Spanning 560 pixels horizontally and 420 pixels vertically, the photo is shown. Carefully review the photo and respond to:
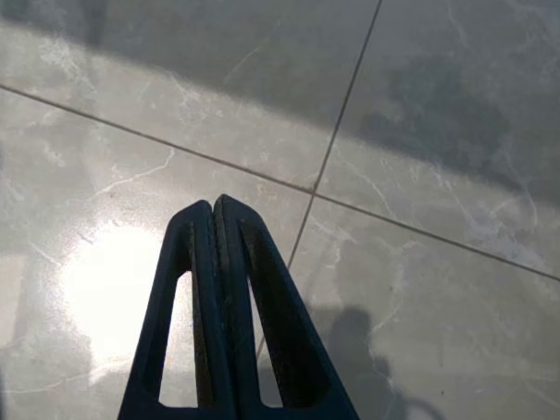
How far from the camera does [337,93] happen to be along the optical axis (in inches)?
26.25

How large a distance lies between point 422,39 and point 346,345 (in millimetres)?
341

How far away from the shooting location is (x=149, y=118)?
2.086 feet

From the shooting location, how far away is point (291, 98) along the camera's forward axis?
66.0cm

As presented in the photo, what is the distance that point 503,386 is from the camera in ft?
2.101

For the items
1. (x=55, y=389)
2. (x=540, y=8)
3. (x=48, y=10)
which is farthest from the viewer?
(x=540, y=8)

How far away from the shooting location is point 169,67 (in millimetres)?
648

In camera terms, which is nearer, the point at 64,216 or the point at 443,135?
the point at 64,216

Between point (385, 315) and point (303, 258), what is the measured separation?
0.102 metres

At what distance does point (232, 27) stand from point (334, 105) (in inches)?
5.59

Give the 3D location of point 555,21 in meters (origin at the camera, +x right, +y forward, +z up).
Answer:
(0.290, 0.711, 0.202)

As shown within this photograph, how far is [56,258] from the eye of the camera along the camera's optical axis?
59.8 cm

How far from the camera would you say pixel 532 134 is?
68.7 centimetres

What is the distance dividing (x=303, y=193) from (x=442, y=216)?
14.7 centimetres

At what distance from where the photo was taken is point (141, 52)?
0.646m

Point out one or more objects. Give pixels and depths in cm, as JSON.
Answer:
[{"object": "floor", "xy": [127, 140], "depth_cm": 62.9}]

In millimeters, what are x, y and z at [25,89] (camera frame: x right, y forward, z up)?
(-283, 622, 136)

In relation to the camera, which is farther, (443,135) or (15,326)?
(443,135)
